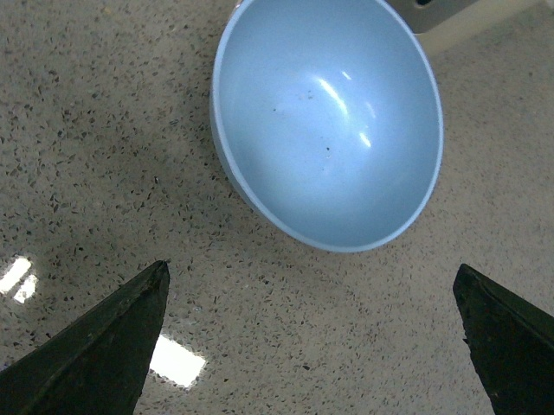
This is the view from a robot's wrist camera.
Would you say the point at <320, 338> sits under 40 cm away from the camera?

Yes.

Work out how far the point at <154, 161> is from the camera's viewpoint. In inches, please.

Around 7.0 in.

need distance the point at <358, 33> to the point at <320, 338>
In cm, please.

Around 18.3 cm.

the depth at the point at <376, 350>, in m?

Around 0.235 m.

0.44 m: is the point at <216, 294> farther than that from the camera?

No.

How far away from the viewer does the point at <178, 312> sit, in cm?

Around 17.7 cm.

